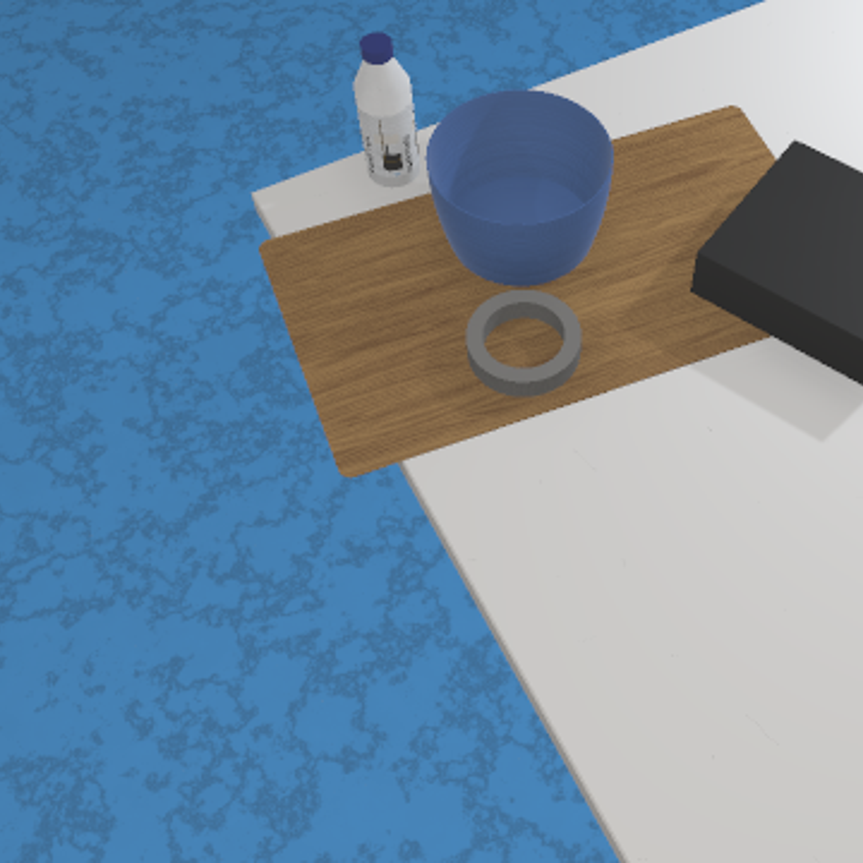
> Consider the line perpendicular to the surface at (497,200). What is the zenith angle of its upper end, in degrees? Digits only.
0
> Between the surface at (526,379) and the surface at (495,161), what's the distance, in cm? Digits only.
27
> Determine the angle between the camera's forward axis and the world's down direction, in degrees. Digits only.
33
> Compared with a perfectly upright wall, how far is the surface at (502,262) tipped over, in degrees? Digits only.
10
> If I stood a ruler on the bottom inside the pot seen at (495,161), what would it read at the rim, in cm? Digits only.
10
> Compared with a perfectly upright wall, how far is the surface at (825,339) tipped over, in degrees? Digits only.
0
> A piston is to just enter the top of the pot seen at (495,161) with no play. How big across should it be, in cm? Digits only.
17
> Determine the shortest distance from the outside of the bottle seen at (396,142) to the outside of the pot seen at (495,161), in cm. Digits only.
4
